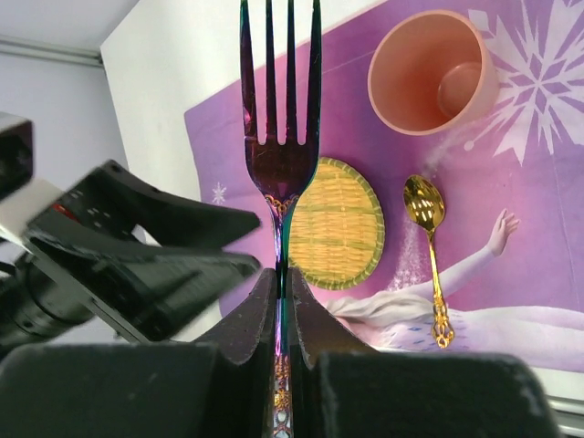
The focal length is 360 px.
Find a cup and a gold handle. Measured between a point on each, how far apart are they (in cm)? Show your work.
Cup: pixel (432, 79), depth ≈ 35.8 cm
Gold handle: pixel (443, 332), depth ≈ 41.5 cm
Gap across the image ≈ 27.5 cm
Depth gap = 41.5 − 35.8 = 5.7 cm
Distance = √(gap across the image² + depth gap²) = √(27.5² + 5.7²) = 28.1 cm
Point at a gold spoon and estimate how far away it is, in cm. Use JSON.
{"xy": [422, 198], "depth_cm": 38.0}
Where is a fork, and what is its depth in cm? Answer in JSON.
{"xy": [280, 169], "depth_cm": 13.0}
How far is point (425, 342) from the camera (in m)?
0.431
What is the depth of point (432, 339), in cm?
42.5
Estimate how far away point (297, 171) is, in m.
0.130
